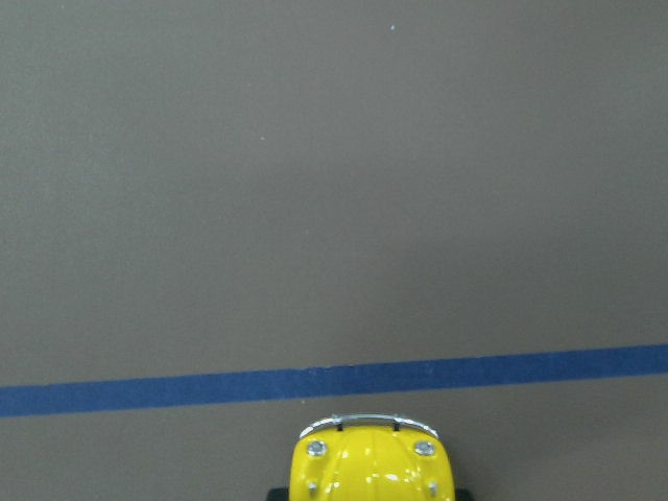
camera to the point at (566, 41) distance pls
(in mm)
Roughly 188 mm.

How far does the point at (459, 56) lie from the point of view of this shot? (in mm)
I'd estimate 187 mm.

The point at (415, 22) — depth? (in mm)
It's 188 mm away.

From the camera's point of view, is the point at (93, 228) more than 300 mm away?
No

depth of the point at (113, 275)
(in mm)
The point at (113, 275) sits about 175 mm away.

